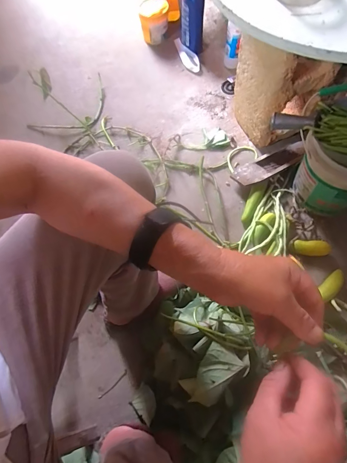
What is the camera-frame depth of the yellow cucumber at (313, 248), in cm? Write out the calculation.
Edges: (291, 248), (331, 248)
Actual size across the view ~ 10.2 cm
Size in the image = 331 - 291 = 40 px
Focal length ~ 290 px
Distance = focal length * actual size / size in the image = 290 * 10.2 / 40 = 74.0 cm
